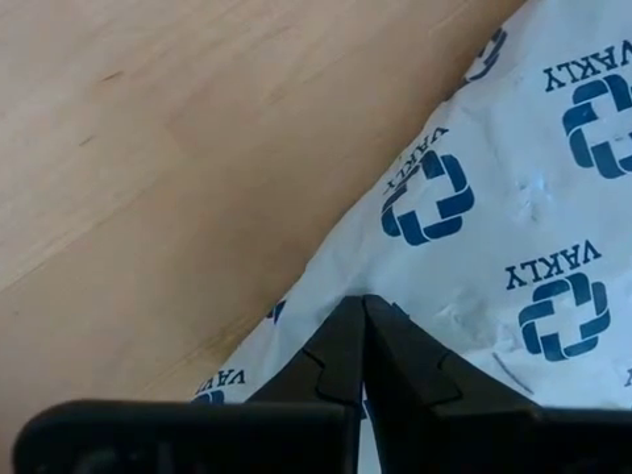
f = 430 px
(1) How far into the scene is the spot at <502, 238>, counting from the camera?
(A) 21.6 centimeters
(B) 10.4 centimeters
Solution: B
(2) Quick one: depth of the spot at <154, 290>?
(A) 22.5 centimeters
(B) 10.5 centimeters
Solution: B
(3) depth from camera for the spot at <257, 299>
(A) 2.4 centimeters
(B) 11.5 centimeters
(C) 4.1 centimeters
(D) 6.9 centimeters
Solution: B
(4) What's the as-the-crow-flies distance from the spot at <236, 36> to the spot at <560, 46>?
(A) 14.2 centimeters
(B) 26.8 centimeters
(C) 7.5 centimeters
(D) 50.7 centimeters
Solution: C
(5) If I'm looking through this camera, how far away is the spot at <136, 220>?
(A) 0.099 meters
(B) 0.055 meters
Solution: A
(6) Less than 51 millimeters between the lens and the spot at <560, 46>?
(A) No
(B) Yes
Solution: A
